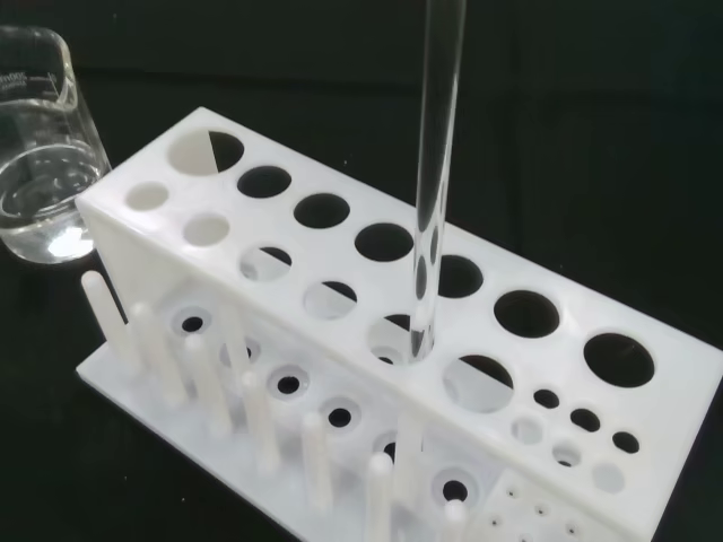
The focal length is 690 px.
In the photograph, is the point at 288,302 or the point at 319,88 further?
the point at 319,88

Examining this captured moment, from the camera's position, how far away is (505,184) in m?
0.400

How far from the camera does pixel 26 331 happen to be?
33.4 centimetres

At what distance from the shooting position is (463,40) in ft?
1.630

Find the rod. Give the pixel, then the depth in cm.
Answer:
[435, 169], 17.6 cm

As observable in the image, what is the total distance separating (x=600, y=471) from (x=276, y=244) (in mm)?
130

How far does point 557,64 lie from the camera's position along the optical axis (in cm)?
47.7

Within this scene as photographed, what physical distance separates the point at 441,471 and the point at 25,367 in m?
0.195

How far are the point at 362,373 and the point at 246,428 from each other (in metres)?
0.096

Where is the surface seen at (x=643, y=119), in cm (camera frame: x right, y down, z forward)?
(17.5, -9.7, 43.8)

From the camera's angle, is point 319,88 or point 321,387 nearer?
point 321,387

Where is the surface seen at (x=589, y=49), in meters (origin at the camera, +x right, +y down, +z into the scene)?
(0.157, -0.157, 0.489)

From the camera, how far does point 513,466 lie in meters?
0.197

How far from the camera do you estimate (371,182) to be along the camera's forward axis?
402mm

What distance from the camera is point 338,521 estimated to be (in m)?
0.268

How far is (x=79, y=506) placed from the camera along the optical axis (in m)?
0.279

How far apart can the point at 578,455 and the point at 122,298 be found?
0.207 m

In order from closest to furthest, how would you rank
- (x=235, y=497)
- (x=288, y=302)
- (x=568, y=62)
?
(x=288, y=302)
(x=235, y=497)
(x=568, y=62)
